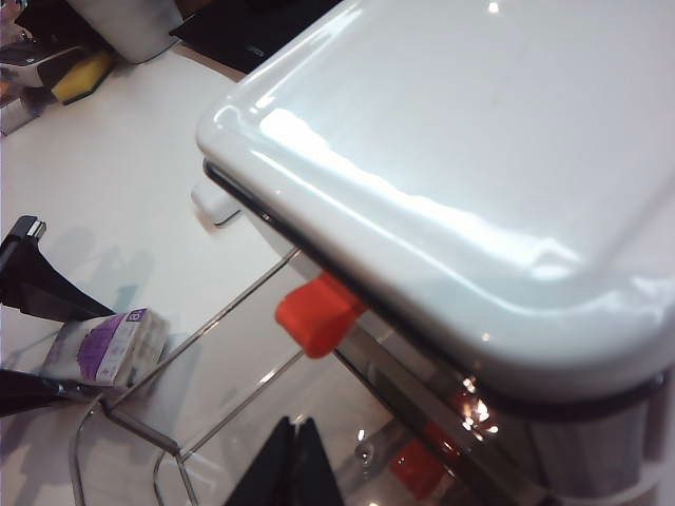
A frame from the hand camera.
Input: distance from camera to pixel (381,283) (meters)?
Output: The camera is 0.078 m from pixel (381,283).
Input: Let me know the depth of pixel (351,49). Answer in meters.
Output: 0.134 m from the camera.
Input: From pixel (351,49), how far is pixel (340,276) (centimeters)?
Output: Around 7.5 cm.
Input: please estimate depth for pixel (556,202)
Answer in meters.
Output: Pixel (556,202) sits about 0.071 m away.
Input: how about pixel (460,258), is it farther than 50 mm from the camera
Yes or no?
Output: yes
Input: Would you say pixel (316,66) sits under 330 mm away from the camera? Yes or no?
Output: yes
